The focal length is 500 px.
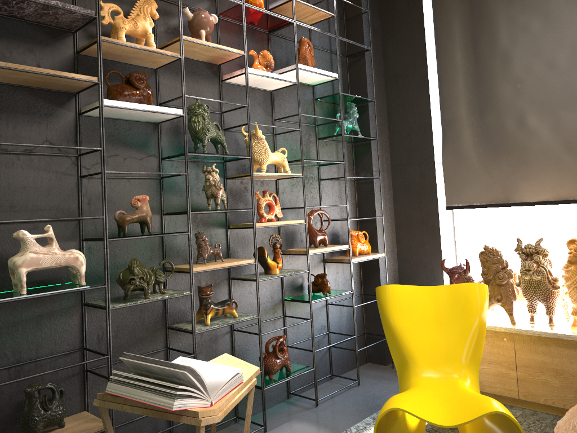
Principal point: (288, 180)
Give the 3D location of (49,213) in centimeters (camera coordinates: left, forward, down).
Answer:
(121, 252, 17)

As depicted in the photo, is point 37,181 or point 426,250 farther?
point 426,250

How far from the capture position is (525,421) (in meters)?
3.03

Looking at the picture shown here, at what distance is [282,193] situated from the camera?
378cm

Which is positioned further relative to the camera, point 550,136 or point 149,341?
point 550,136

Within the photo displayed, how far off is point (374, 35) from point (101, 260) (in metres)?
3.14

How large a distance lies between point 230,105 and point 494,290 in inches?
85.3

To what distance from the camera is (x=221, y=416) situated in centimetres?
214

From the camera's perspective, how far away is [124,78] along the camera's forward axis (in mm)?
2724

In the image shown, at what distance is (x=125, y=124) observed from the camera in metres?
2.88

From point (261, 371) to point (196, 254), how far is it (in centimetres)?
83

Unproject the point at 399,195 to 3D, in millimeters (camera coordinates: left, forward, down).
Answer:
(-1009, 4520, 141)

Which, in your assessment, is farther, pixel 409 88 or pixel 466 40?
pixel 409 88

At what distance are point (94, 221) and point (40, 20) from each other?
1.07m

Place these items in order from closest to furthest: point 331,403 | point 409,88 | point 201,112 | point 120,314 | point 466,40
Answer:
point 120,314
point 201,112
point 331,403
point 466,40
point 409,88

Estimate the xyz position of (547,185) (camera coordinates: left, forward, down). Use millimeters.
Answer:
(-1905, 3667, 36)

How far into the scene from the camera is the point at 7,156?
94.7 inches

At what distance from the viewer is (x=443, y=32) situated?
425 centimetres

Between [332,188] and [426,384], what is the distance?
6.18 ft

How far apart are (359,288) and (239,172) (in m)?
1.66

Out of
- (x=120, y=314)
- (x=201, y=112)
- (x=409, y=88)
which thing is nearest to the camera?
(x=120, y=314)

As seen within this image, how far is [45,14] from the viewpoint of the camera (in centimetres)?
247

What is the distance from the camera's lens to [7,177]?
2.40 metres
